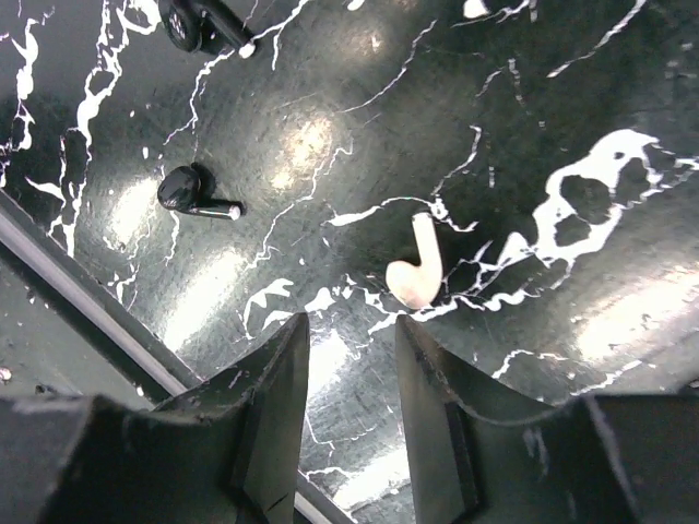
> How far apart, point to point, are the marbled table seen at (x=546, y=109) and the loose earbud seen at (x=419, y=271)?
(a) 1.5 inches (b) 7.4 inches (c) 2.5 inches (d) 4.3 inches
(c)
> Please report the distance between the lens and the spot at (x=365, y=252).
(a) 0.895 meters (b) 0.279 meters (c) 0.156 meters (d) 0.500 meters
(c)
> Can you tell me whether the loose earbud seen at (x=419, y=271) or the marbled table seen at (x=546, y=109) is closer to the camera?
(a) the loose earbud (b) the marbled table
(b)
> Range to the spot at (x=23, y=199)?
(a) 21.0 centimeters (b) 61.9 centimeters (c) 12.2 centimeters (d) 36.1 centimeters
(a)
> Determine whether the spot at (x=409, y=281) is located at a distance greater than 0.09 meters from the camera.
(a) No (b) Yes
(b)
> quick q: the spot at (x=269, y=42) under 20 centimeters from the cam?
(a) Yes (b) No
(a)
